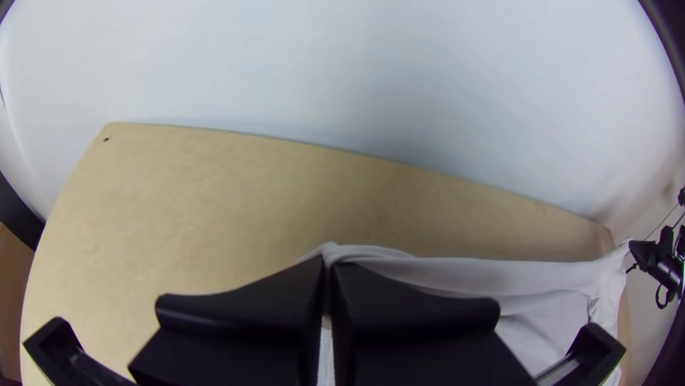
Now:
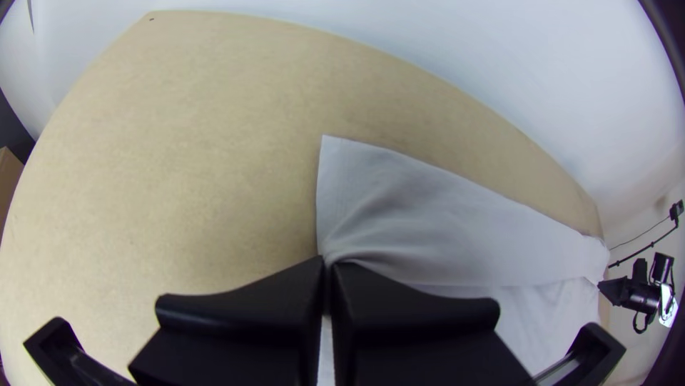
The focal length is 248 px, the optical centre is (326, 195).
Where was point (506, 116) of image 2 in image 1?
[524, 182]
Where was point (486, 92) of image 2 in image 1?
[504, 166]
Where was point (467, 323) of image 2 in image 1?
on the gripper
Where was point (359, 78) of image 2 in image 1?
[363, 222]
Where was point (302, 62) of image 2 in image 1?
[287, 214]
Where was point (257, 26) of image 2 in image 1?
[223, 149]
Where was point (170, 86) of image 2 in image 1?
[134, 273]
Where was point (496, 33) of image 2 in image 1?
[518, 103]
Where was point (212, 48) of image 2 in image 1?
[172, 202]
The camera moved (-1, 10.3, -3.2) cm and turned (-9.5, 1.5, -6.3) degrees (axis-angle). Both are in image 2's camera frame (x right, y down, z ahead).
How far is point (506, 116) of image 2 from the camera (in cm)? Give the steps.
Match in image 1: (524, 182)
Lens distortion: too large to triangulate
Depth ≈ 33.0 cm
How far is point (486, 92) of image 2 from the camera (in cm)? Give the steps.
Match in image 1: (504, 166)
Lens distortion: too large to triangulate
Depth ≈ 30.1 cm
